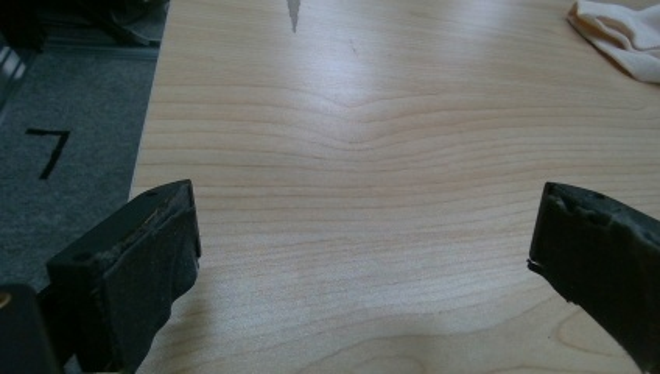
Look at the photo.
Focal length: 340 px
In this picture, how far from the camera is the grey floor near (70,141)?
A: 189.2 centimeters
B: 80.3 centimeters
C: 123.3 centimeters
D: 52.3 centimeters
B

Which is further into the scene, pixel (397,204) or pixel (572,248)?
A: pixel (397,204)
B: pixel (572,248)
A

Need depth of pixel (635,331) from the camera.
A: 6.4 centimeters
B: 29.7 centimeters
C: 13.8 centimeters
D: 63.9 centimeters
A

